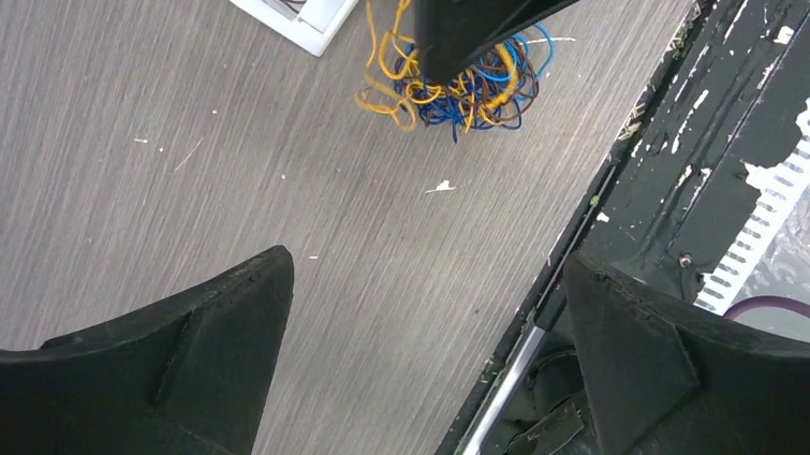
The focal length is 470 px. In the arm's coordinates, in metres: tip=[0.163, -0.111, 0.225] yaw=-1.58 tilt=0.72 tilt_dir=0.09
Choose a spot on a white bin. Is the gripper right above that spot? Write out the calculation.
White bin: at (281, 6)
Where the gripper would land: (453, 181)
Gap right in the image: about -0.112 m
Gap up in the image: about 0.121 m
Image right, in the arm's axes = (cos(yaw), sin(yaw)) = (cos(-1.58), sin(-1.58)) = (-0.009, -1.000)
Image up, in the arm's axes = (-sin(yaw), cos(yaw)) = (1.000, -0.009)
Move = gap right * image right + gap up * image up = -0.112 * (-0.009, -1.000) + 0.121 * (1.000, -0.009) = (0.122, 0.111) m
Goal = tip + move = (0.163, -0.111) + (0.122, 0.111) = (0.285, 0.000) m
Length of the move = sqrt(0.122^2 + 0.111^2) = 0.165 m
Lined up (within 0.02 m)? 0.165 >= 0.02, so no
